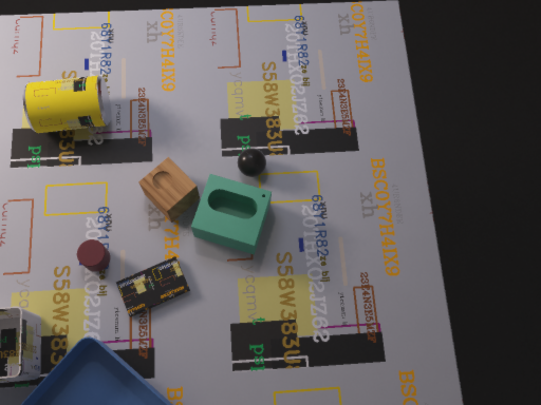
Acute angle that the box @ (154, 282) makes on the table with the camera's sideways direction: 25 deg
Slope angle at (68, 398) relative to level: 0 deg
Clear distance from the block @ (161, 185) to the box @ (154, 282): 2 in
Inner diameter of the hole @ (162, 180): 1 in
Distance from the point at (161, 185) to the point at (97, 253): 5 in
